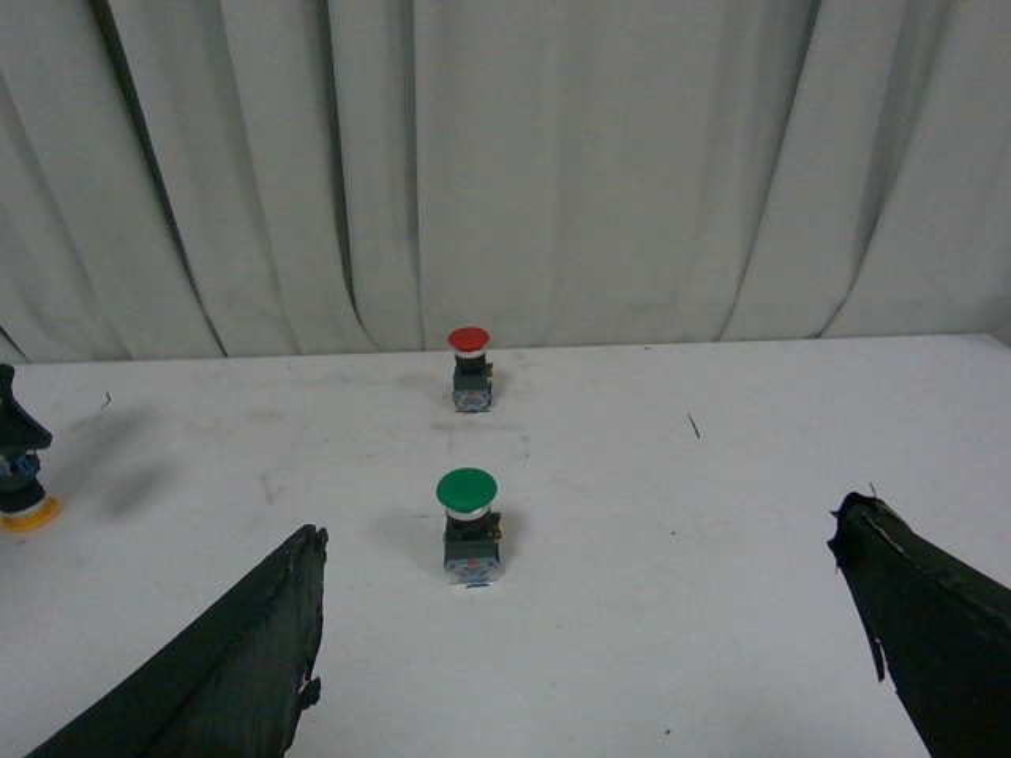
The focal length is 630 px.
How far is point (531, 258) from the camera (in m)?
0.64
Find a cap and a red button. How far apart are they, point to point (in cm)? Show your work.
Cap: pixel (468, 490), depth: about 38.8 cm
Red button: pixel (471, 338), depth: about 57.3 cm
Difference in the image plane: about 10.8 cm
Depth difference = 57.3 - 38.8 = 18.5 cm
Straight-line distance = sqrt(difference in the image plane^2 + depth difference^2) = sqrt(10.8^2 + 18.5^2) = 21.4 cm
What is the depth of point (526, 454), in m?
0.55
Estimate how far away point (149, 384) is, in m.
0.67
